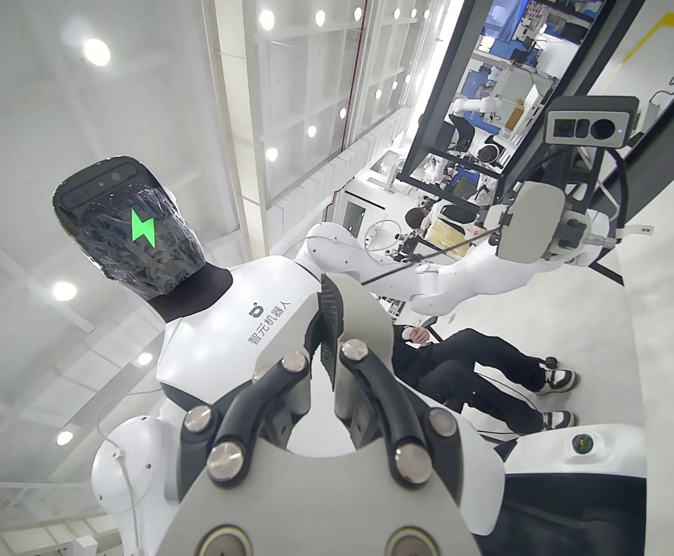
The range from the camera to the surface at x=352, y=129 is 14.4 feet.
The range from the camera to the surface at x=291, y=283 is 1.3 feet.
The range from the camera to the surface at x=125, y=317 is 9.2 feet.
